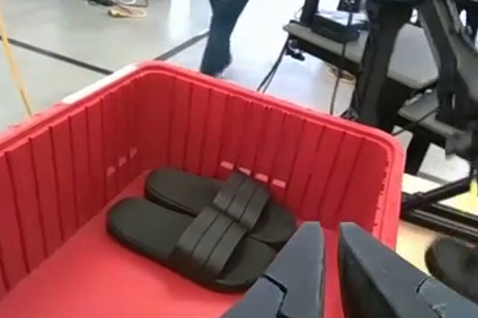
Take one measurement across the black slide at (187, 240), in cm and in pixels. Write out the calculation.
Physical span: about 9.3 cm
Opposite edges: (172, 270), (203, 211)
Apparent span = sqrt((203 - 172)^2 + (270 - 211)^2) = 67 px
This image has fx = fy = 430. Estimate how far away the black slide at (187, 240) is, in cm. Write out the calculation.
Distance from the camera = focal length * physical span / apparent span = 430 * 9.3 / 67 = 59.7 cm
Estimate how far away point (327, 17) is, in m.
1.252
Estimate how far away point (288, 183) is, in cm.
72.4
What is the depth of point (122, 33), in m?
3.669
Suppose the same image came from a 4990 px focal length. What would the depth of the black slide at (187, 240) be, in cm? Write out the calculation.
Distance from the camera = focal length * physical span / apparent span = 4990 * 9.3 / 67 = 692.6 cm
